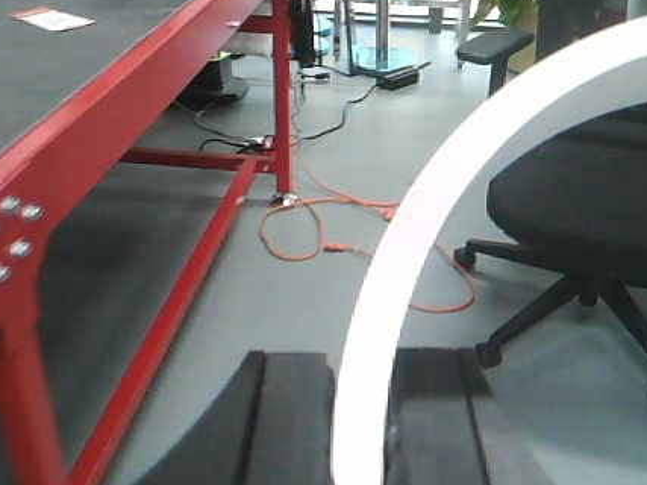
Operator: distance from camera to the PVC pipe at (515, 114)?
Robot: The depth of the PVC pipe at (515, 114) is 0.11 metres.
Operator: distance from camera to the spot at (106, 441)?
Robot: The depth of the spot at (106, 441) is 1.35 metres.
Operator: distance from camera to the spot at (503, 355)?
Robot: The depth of the spot at (503, 355) is 1.78 metres.
Operator: distance from camera to the spot at (441, 264)?
Robot: The depth of the spot at (441, 264) is 2.09 metres.
Operator: distance from camera to the spot at (279, 414)?
Robot: The depth of the spot at (279, 414) is 0.09 metres.
